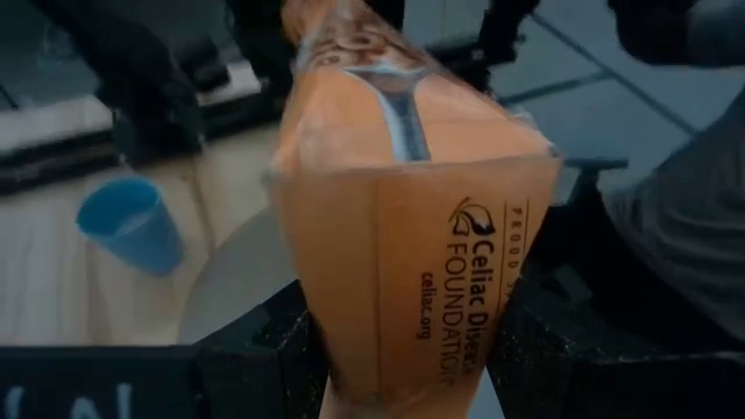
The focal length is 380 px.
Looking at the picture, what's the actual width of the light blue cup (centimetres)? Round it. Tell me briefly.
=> Something like 7 centimeters.
